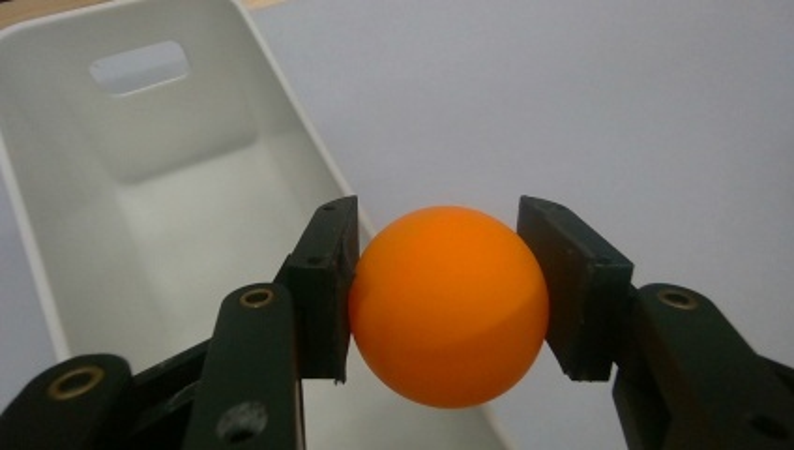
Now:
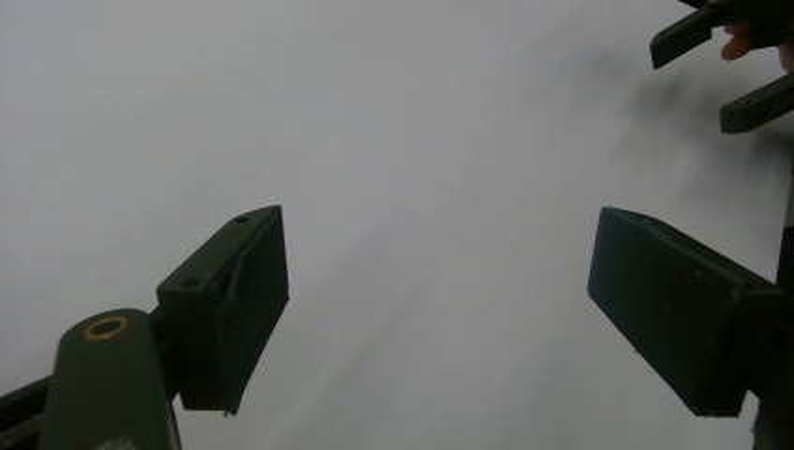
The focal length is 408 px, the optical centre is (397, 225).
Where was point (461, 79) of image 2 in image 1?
[730, 146]
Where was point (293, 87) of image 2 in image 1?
[576, 120]
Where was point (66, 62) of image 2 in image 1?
[409, 61]
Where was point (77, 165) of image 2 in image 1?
[416, 151]
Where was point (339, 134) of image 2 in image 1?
[612, 174]
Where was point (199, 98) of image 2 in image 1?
[502, 114]
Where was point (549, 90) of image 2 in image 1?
out of view
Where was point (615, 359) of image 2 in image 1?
out of view
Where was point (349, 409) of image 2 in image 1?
[596, 408]
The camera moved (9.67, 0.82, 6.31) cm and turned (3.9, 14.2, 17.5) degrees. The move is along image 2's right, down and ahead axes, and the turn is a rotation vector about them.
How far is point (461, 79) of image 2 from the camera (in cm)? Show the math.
Same point in image 1: (730, 146)
Lens distortion: small
Without the rotation = (730, 146) rotated by (-3.9, -14.2, -17.5) degrees = (558, 115)
Parallax in x = 558 - 461 = 97 px
Pixels from centre = 558 - 397 = 161 px
Depth = (focal length * move right - pixels from centre * move ahead) / parallax = (408 * 9.67 - 161 * 6.31) / 97 = (3945.36 - 1015.91) / 97 = 2929.45 / 97 = 30.2 cm
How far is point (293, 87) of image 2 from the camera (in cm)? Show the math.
Same point in image 1: (576, 120)
Lens distortion: small
Without the rotation = (576, 120) rotated by (-3.9, -14.2, -17.5) degrees = (433, 124)
Parallax in x = 433 - 293 = 140 px
Pixels from centre = 433 - 397 = 36 px
Depth = (focal length * move right - pixels from centre * move ahead) / parallax = (408 * 9.67 - 36 * 6.31) / 140 = (3945.36 - 227.16) / 140 = 3718.2 / 140 = 26.6 cm
